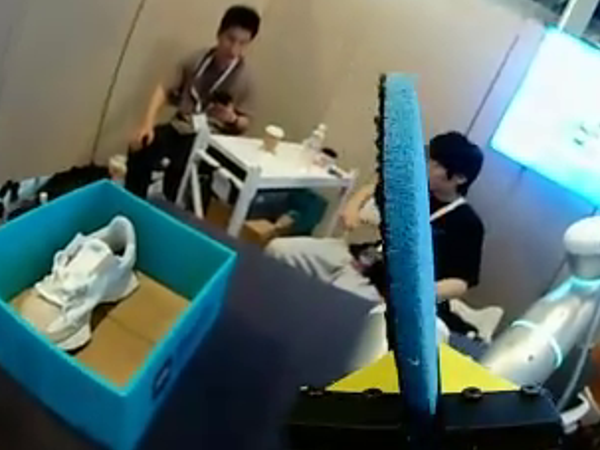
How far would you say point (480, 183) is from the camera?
193.4 cm

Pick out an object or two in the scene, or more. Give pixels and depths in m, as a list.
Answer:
- insole (406, 258): 0.079 m

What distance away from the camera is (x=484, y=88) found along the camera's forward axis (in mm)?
1908

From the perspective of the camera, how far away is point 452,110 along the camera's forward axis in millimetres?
1994

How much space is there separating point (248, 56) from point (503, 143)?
62.51 inches

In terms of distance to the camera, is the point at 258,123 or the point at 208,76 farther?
the point at 258,123

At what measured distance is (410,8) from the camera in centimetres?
198.0

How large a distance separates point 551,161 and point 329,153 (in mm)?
1059

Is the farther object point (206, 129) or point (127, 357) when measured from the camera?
point (206, 129)

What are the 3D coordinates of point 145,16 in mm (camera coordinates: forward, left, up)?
(1979, 914, 1060)

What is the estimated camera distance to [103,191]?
0.73m

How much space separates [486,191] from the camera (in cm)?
193.0

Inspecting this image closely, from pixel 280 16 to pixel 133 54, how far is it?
89.5 cm

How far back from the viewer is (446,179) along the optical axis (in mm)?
1567

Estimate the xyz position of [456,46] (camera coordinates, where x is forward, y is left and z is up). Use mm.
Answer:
(1923, -776, 930)

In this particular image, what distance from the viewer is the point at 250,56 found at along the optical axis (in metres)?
2.41

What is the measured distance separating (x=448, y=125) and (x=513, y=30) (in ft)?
2.06

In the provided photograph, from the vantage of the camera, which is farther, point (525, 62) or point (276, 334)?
point (525, 62)
